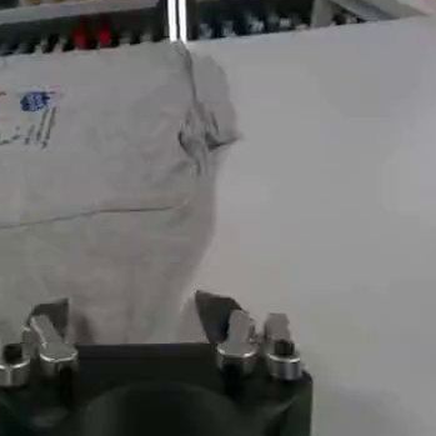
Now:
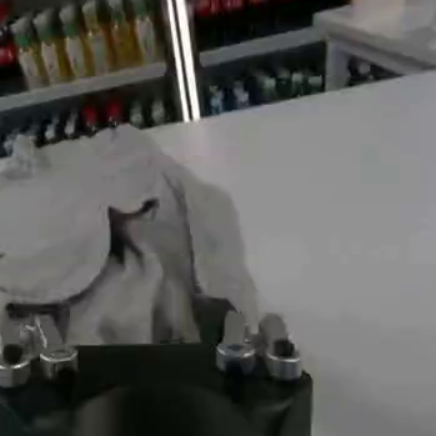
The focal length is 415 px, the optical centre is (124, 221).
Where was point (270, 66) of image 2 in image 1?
[261, 8]
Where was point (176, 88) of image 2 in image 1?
[166, 23]
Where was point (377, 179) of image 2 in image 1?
[311, 102]
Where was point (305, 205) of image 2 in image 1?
[248, 117]
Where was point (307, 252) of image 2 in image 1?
[239, 149]
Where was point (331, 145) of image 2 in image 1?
[283, 74]
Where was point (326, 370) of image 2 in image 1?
[230, 220]
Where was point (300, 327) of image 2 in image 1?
[219, 195]
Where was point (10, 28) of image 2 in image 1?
out of view
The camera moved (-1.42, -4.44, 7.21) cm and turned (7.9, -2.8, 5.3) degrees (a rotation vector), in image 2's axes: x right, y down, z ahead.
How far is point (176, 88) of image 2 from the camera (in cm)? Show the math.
In image 1: (166, 23)
Lens distortion: small
Without the rotation = (166, 23) rotated by (-7.9, 2.8, -5.3) degrees = (169, 85)
Disparity in x = 169 - 176 = -7 px, too small to triangulate
Depth by eye ≈ 115.6 cm
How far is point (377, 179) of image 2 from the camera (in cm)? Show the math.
In image 1: (311, 102)
Lens distortion: small
Without the rotation = (311, 102) rotated by (-7.9, 2.8, -5.3) degrees = (320, 143)
Disparity in x = 320 - 377 = -57 px
Pixels from centre = 320 - 124 = 196 px
Depth = (focal length · move right - pixels from centre · move ahead) / disparity = (415 · (-1.42) - 196 · 7.21) / (-57) = (-589.3 - 1413.16) / (-57) = -2002.46 / (-57) = 35.1 cm
